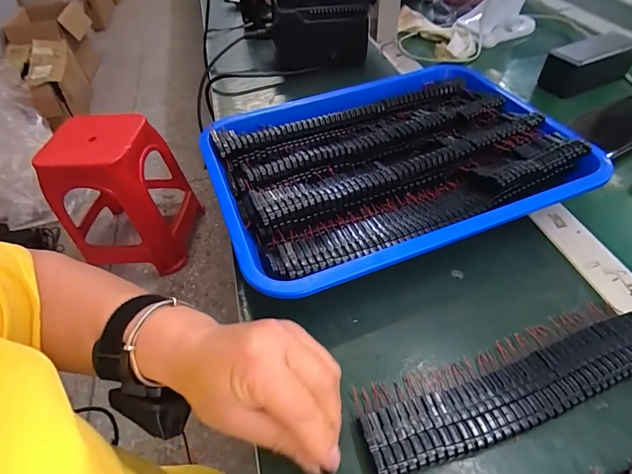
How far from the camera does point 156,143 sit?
122.9cm

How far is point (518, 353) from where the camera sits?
271 mm

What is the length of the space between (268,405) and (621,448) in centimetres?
22.7

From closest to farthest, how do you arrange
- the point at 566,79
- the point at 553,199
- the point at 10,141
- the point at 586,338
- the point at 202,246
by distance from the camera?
the point at 586,338, the point at 553,199, the point at 566,79, the point at 202,246, the point at 10,141

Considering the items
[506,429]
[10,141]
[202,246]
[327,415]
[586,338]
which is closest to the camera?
[327,415]

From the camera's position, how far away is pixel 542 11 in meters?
0.67

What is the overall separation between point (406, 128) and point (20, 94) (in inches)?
87.57

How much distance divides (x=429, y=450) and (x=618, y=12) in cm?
79.1

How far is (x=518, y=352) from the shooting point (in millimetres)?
272

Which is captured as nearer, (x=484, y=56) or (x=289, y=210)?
(x=289, y=210)

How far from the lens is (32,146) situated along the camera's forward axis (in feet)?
5.22

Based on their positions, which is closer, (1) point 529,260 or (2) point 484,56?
(1) point 529,260

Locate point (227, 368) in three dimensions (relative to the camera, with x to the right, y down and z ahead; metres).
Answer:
(-0.050, 0.075, 0.210)

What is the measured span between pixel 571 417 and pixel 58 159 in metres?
1.31

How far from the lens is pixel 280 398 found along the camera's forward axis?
0.633ft

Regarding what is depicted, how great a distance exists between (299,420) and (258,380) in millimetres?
30

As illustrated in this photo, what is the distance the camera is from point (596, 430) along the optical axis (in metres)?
0.24

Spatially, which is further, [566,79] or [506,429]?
[566,79]

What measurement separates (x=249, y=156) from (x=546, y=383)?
0.33 meters

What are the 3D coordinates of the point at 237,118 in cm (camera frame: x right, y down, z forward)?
(-9.3, -14.1, 43.8)

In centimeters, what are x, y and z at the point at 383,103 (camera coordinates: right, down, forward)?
(7.9, -15.6, 43.0)

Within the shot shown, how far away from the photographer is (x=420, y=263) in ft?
1.10

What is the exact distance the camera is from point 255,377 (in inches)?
7.70
